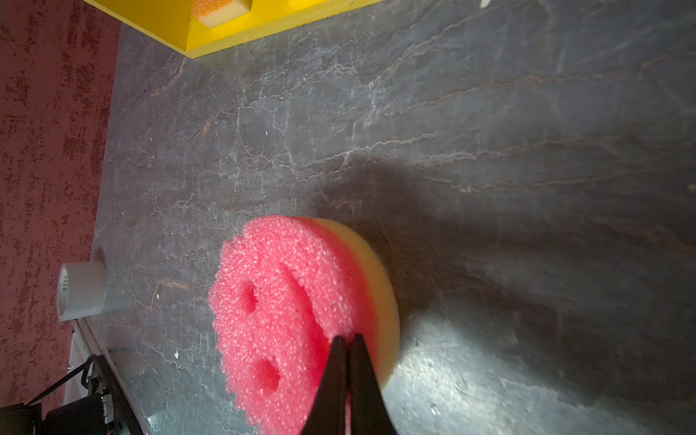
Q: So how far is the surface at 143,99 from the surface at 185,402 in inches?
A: About 16.1 inches apart.
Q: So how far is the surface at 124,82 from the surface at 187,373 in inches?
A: About 19.1 inches apart.
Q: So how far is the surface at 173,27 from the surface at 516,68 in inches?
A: About 13.3 inches apart.
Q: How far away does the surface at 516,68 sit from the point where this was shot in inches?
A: I'd say 4.5 inches.
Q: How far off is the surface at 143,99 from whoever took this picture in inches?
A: Roughly 15.3 inches.
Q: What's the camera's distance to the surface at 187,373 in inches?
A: About 10.5 inches.
